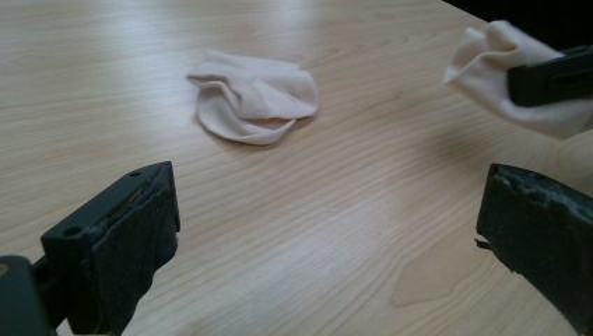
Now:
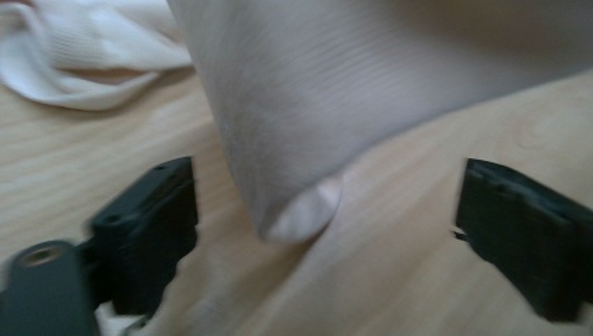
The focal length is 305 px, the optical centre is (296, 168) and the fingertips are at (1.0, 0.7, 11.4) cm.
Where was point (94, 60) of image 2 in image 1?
[264, 113]
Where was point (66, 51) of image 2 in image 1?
[249, 108]
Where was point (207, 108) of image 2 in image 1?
[327, 143]
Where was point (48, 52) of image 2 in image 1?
[238, 109]
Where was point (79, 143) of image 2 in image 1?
[256, 165]
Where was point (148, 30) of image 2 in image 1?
[284, 92]
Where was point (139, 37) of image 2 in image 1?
[281, 97]
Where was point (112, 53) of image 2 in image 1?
[272, 108]
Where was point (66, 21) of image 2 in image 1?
[246, 90]
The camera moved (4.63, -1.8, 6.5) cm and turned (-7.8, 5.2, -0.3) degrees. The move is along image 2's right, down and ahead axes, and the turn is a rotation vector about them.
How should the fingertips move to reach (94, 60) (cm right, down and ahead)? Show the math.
Match in image 1: (264, 113)
Lens distortion: small
With the camera's turn undone = (264, 113) rotated by (7.8, -5.2, 0.3) degrees = (234, 67)
Shift in x = 234 - 94 = 140 px
Pixels from centre = 234 - 296 = -62 px
Depth = (focal length * move right - pixels from centre * move ahead) / shift = (305 * 4.63 - (-62) * 6.5) / 140 = (1412.15 - (-403)) / 140 = 1815.15 / 140 = 13.0 cm
Right of the camera: about -8.8 cm
Down from the camera: about -4.6 cm
From the fingertips = (right, down, depth) - fingertips = (-8.8, -4.6, 13.0) - (1.0, 0.7, 11.4) = (-9.8, -5.3, 1.6) cm
Would closing now pinch that exact spot? no
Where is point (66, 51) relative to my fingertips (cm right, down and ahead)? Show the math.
Match in image 1: (249, 108)
Lens distortion: small
With the camera's turn undone = (249, 108) rotated by (7.8, -5.2, 0.3) degrees = (218, 61)
Shift in x = 218 - 66 = 152 px
Pixels from centre = 218 - 296 = -78 px
Depth = (focal length * move right - pixels from centre * move ahead) / shift = (305 * 4.63 - (-78) * 6.5) / 152 = (1412.15 - (-507)) / 152 = 1919.15 / 152 = 12.6 cm
Right of the camera = (x - centre x) * depth / focal length = (66 - 296) * 12.6 / 305 = -9.5 cm
Down from the camera = (y - centre y) * depth / focal length = (51 - 168) * 12.6 / 305 = -4.8 cm
From the fingertips = (right, down, depth) - fingertips = (-9.5, -4.8, 12.6) - (1.0, 0.7, 11.4) = (-10.5, -5.5, 1.2) cm
Would closing now pinch that exact spot? no
